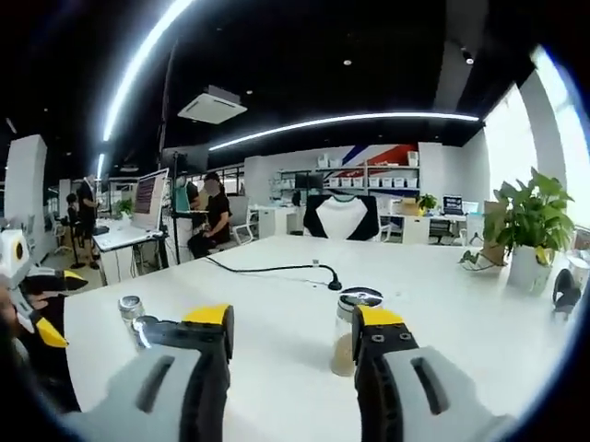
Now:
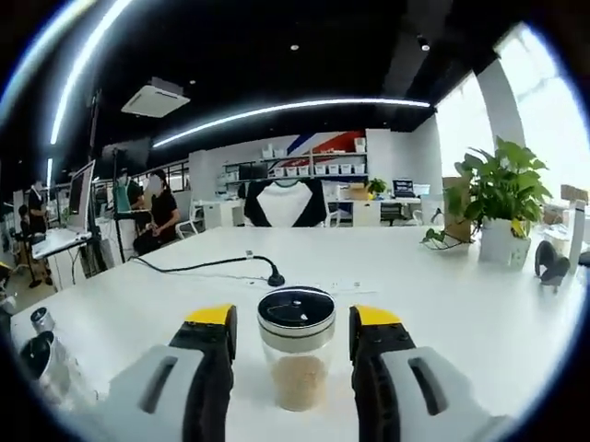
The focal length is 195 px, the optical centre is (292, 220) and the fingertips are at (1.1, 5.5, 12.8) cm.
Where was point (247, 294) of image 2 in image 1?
[312, 295]
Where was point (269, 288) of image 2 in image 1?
[331, 291]
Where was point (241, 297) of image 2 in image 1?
[308, 297]
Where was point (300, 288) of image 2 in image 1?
[364, 289]
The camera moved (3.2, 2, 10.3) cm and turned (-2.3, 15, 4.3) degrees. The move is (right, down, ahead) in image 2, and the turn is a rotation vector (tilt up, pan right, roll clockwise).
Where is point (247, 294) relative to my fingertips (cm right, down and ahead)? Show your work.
Match in image 1: (312, 295)
Lens distortion: too large to triangulate
Estimated depth ≈ 35.5 cm
Right of the camera ≈ -8.8 cm
Down from the camera ≈ 14.5 cm
Offset = (right, down, depth) - fingertips = (-8.8, 14.5, 35.5) - (1.1, 5.5, 12.8) = (-9.9, 9.0, 22.7) cm
Would the fingertips close on that exact spot? no
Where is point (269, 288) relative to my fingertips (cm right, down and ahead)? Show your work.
Match in image 1: (331, 291)
Lens distortion: too large to triangulate
Estimated depth ≈ 37.6 cm
Right of the camera ≈ -4.7 cm
Down from the camera ≈ 13.9 cm
Offset = (right, down, depth) - fingertips = (-4.7, 13.9, 37.6) - (1.1, 5.5, 12.8) = (-5.8, 8.4, 24.8) cm
Would the fingertips close on that exact spot? no
